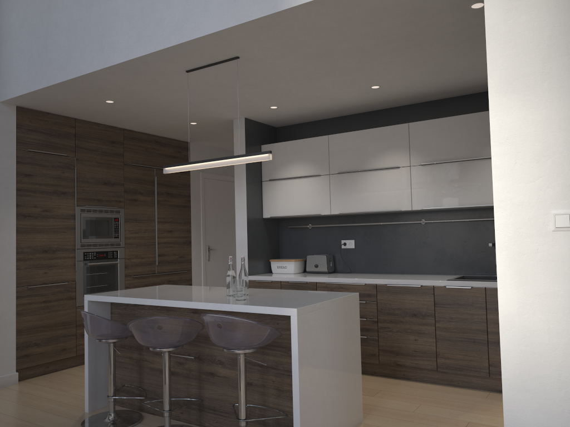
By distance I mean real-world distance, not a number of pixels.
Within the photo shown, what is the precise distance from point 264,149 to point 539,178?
360 cm

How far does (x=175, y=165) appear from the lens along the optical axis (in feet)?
12.2

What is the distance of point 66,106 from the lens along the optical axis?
457cm

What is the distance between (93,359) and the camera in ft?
11.9

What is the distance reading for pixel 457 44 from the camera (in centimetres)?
331

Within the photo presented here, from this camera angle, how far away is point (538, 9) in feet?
6.73

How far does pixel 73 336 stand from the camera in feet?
16.0

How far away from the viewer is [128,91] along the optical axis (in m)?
4.16

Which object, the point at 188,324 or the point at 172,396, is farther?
the point at 172,396

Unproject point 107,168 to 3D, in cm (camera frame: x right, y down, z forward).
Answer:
(-191, -48, 529)

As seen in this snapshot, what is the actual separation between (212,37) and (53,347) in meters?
3.35

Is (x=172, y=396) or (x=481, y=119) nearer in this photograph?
(x=172, y=396)

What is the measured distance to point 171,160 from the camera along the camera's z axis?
20.0 feet

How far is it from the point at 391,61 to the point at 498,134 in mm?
1687

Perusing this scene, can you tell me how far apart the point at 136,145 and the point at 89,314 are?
283 centimetres

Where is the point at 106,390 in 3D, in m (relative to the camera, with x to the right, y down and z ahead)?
(-1.34, 1.33, 3.72)

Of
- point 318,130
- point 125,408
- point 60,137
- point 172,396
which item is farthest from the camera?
point 318,130

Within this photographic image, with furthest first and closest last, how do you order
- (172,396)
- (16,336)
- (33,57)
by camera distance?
1. (16,336)
2. (33,57)
3. (172,396)

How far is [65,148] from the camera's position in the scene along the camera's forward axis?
4.90 meters

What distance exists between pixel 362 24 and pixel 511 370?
6.77 feet

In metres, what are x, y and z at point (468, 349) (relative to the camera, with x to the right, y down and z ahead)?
(1.45, 1.07, 3.88)

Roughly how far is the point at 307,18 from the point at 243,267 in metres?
1.62

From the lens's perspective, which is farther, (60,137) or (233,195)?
(233,195)
